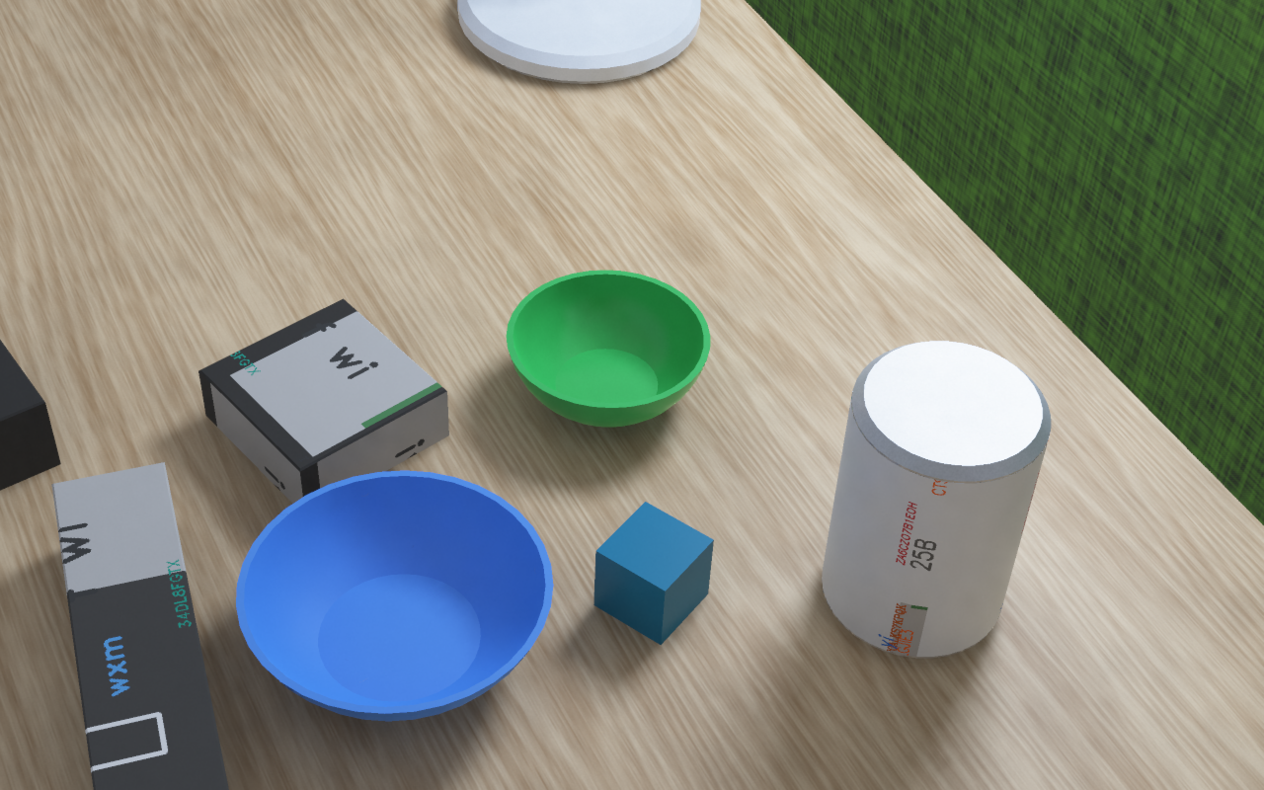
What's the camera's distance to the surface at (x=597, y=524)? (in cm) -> ~79 cm
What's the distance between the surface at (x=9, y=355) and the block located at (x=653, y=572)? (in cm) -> ~29 cm
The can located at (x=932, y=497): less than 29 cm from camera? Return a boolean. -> False
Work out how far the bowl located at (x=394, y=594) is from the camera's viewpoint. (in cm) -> ~75 cm
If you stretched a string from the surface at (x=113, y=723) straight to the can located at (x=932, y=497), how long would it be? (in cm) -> ~30 cm
